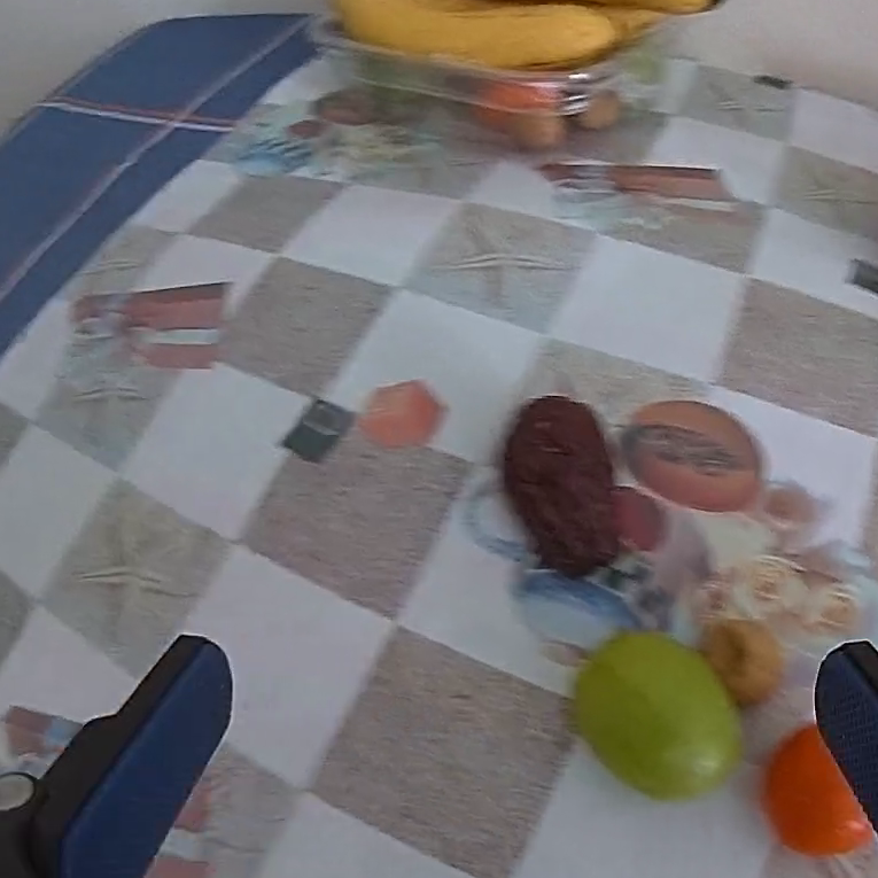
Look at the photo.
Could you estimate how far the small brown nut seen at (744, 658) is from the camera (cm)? 18.1 cm
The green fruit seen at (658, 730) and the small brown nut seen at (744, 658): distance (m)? 0.036 m
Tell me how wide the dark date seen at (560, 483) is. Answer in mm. 34 mm
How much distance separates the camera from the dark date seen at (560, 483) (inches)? 8.2 in
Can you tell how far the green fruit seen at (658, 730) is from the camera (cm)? 16.3 cm
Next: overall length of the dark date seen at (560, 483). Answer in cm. 5.7 cm
